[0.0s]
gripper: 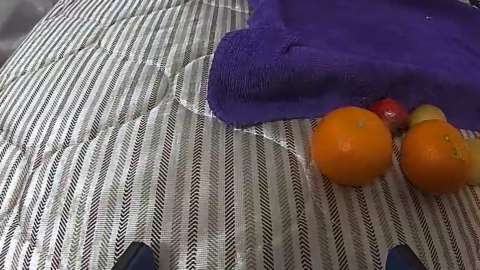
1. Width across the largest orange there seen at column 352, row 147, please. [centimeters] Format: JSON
{"answer_cm": 3.9}
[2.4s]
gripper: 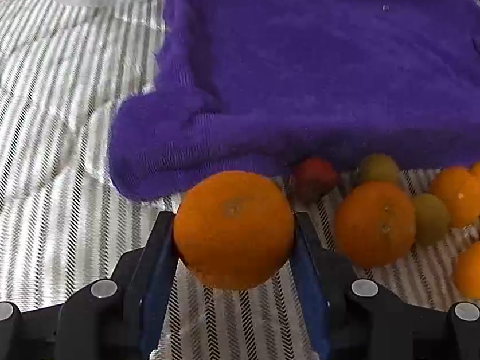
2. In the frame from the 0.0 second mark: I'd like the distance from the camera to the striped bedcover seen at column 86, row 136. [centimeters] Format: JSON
{"answer_cm": 14.8}
